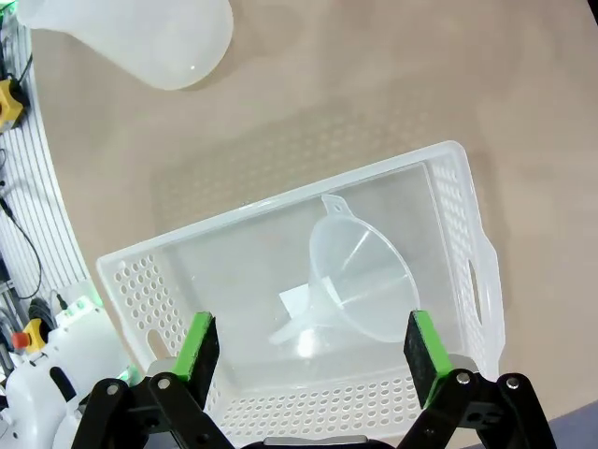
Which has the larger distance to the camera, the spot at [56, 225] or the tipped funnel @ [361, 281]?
the spot at [56, 225]
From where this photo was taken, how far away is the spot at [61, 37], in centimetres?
28.2cm
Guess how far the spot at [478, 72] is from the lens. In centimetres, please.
21.9cm
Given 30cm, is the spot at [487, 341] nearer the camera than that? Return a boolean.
true
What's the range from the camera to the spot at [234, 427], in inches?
11.7in
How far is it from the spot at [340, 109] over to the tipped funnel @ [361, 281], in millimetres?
143mm
